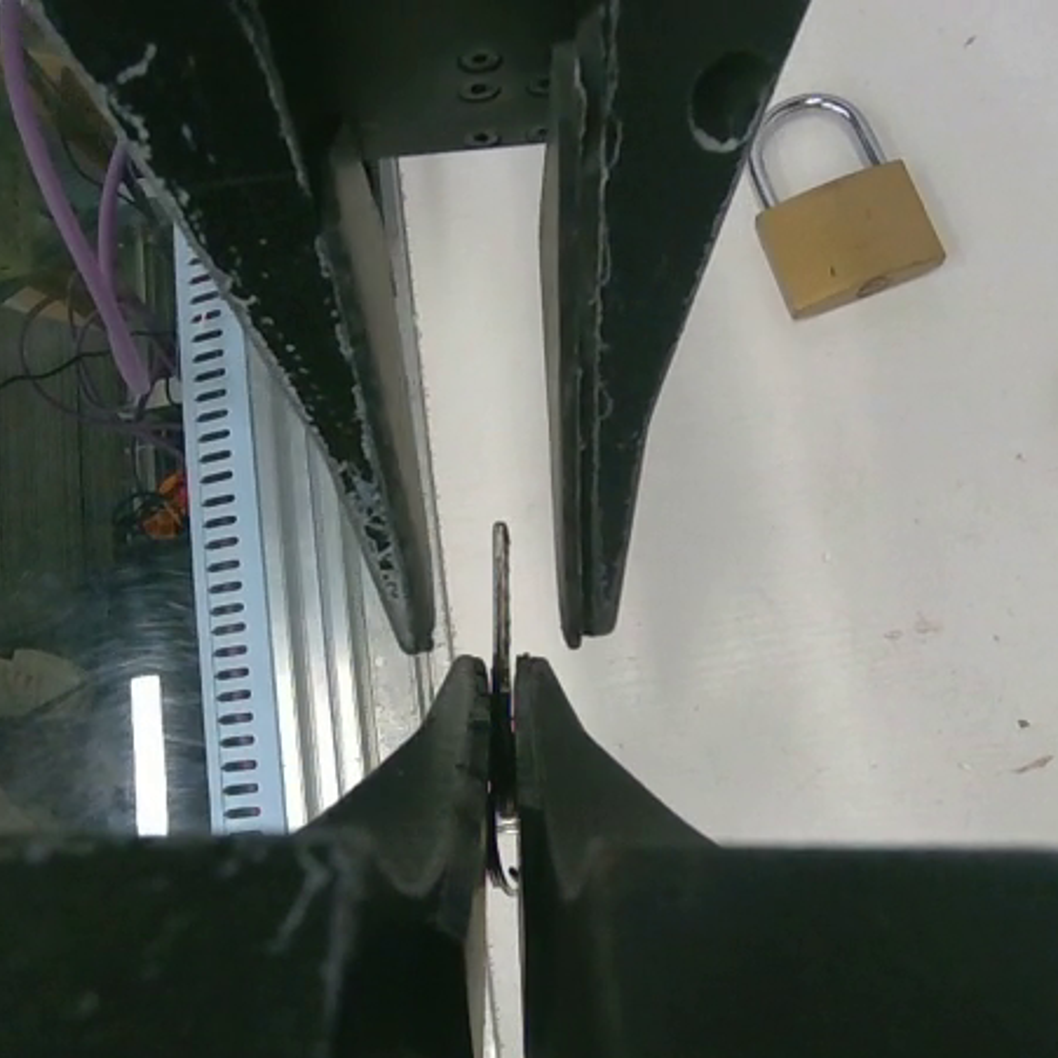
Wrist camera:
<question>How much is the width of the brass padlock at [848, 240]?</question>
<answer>about 0.067 metres</answer>
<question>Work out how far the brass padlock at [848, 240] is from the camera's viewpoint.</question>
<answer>about 0.391 metres</answer>
